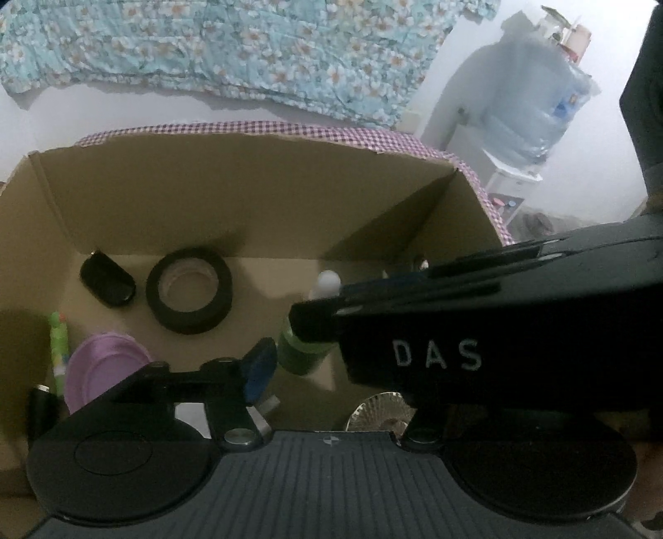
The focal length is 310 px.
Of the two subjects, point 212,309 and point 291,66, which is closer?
point 212,309

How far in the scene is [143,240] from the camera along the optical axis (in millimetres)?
205

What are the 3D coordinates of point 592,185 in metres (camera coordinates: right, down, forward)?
(1.424, -0.488, 1.211)

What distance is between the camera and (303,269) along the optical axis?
9.71 inches

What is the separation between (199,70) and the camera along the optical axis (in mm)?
592

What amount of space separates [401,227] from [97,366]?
9.36 inches

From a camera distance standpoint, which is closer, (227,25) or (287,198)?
(287,198)

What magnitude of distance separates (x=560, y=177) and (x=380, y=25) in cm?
112.6

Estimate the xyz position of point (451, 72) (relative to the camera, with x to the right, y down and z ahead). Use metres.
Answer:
(0.345, -0.586, 0.718)

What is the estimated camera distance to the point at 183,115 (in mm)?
697

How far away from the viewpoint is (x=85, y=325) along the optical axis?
17.2cm

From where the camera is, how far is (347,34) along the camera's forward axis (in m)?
0.594

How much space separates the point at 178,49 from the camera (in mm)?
527

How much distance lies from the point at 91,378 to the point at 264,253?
0.521 feet

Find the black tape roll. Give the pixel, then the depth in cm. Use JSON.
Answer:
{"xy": [189, 297], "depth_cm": 20.4}

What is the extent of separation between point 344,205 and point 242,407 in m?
0.161

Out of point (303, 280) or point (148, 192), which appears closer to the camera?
point (148, 192)

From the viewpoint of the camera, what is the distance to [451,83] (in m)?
0.753
